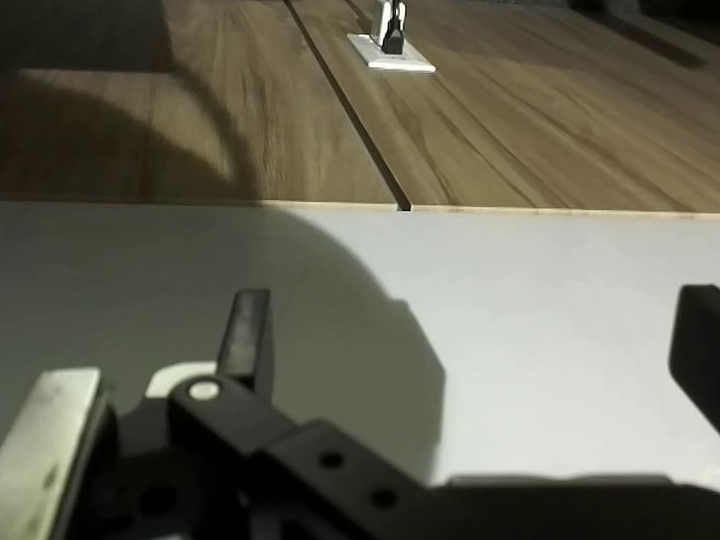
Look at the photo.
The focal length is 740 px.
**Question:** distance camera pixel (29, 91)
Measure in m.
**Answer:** About 0.652m.

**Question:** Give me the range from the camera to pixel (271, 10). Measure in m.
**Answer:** About 1.056m.

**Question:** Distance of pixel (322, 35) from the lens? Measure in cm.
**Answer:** About 95.3cm.

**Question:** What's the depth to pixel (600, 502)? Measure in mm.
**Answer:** About 95mm.

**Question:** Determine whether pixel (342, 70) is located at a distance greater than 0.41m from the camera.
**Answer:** Yes.

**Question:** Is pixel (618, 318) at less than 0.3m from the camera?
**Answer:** No.

